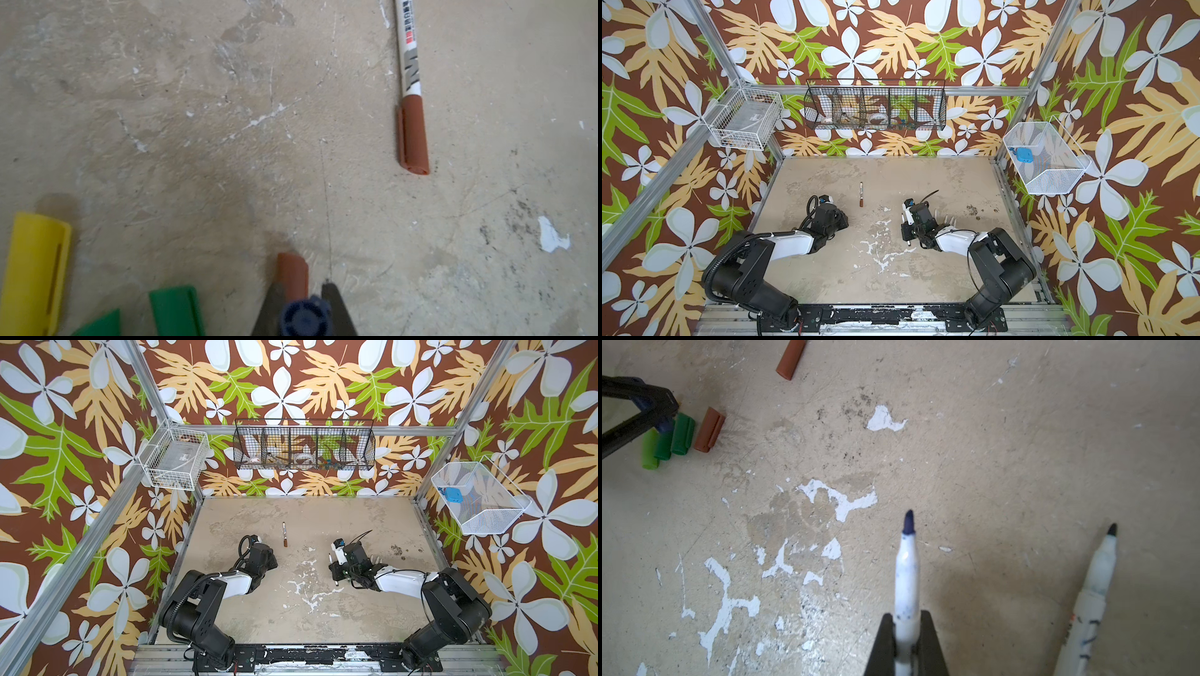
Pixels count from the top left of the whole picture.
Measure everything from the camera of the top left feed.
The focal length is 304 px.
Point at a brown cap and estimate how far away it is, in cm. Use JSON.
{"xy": [292, 270], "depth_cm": 12.0}
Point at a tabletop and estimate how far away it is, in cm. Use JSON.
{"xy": [199, 50], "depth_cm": 14.3}
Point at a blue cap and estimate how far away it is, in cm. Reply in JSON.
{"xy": [304, 325], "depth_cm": 6.9}
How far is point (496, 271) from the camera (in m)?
0.171
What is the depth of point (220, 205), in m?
0.126
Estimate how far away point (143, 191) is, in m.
0.117
